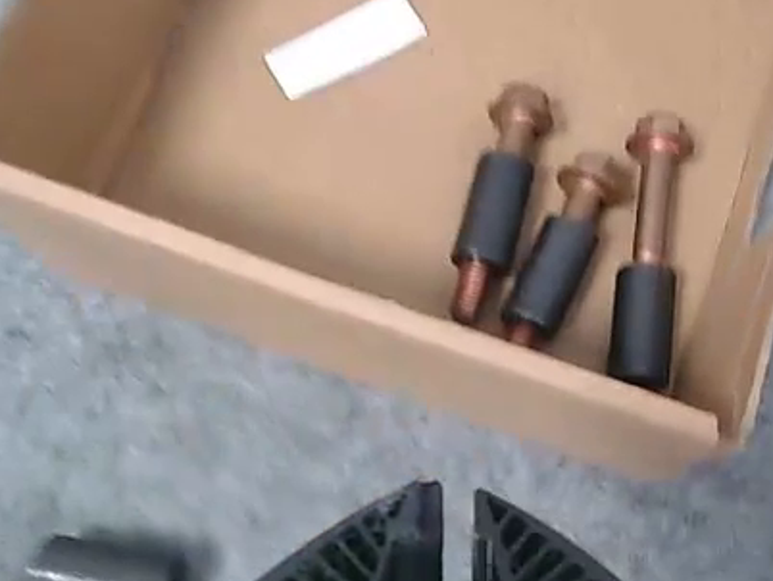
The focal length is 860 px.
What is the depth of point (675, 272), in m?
0.261
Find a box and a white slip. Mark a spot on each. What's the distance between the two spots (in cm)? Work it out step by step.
Box: pixel (322, 316), depth ≈ 19.8 cm
White slip: pixel (345, 45), depth ≈ 27.9 cm
Difference in the image plane ≈ 9.2 cm
Depth difference = 27.9 - 19.8 = 8.1 cm
Total distance = √(difference in the image plane² + depth difference²) = √(9.2² + 8.1²) = 12.3 cm
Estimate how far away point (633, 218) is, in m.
0.272
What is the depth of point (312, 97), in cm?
27.4
